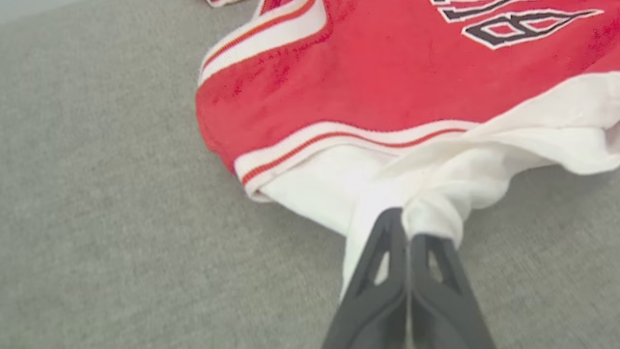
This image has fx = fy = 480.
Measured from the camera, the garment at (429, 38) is 251mm away.
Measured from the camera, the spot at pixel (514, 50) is 229mm away.
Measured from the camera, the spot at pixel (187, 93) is 258mm away.
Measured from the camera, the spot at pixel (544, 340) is 145mm away.
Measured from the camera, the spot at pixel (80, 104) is 269mm away.
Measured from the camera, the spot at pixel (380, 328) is 73mm away.
